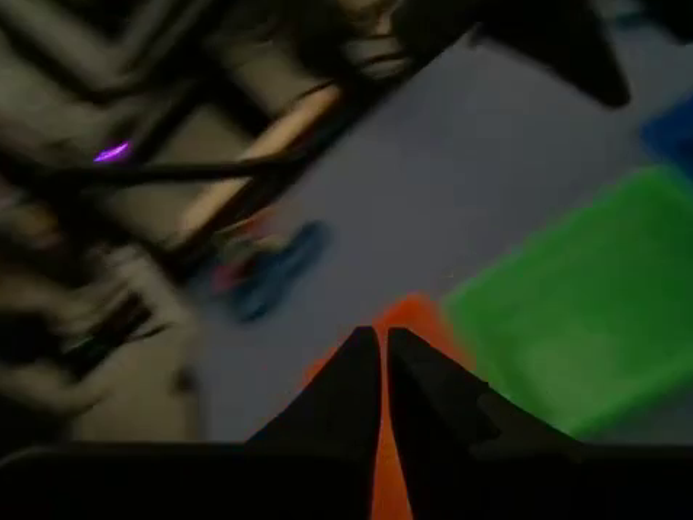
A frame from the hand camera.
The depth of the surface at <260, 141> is 31 inches.
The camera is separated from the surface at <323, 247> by 21 inches.
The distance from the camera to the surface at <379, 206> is 20 inches.
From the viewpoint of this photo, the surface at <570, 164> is 15 inches away.
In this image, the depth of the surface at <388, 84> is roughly 24 inches.
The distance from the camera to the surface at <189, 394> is 22 inches.
